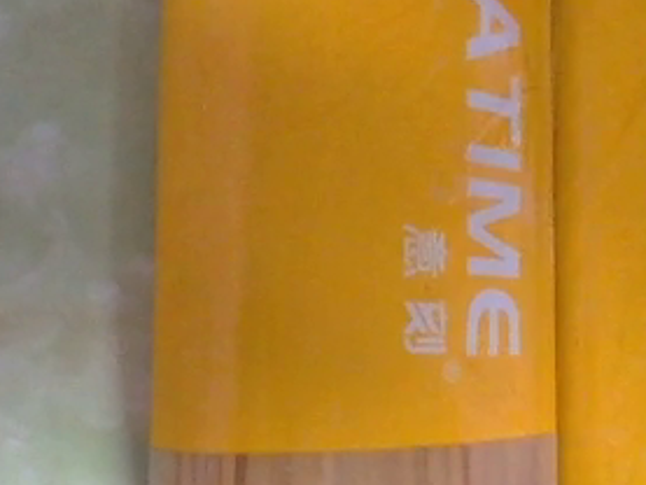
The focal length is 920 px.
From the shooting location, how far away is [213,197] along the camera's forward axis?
15.1 cm

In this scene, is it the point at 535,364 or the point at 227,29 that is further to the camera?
the point at 535,364

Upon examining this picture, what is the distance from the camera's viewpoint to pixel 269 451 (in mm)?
145

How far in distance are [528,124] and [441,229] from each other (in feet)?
0.107

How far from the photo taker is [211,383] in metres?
0.148

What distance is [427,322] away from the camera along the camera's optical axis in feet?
0.519

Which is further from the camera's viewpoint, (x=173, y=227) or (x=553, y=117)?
(x=553, y=117)

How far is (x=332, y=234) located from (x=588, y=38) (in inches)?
3.37

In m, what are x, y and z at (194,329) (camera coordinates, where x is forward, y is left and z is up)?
(0.150, 0.021, -0.014)

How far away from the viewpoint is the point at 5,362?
150mm

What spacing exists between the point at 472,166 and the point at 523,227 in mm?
18

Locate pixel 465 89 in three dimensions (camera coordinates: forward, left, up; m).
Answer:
(0.168, -0.026, 0.027)

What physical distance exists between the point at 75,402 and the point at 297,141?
0.192 ft

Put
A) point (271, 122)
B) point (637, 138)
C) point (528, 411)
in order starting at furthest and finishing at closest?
point (637, 138), point (528, 411), point (271, 122)

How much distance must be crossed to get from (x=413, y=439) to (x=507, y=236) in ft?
0.140

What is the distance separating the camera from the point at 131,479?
0.522ft

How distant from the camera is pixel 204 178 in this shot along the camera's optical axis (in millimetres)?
152

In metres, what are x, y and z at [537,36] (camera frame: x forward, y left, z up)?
(0.185, -0.042, 0.041)

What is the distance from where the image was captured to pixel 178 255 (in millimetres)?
153

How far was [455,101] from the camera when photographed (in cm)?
16.6

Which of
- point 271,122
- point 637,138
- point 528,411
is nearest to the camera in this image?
point 271,122

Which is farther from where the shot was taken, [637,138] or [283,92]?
[637,138]
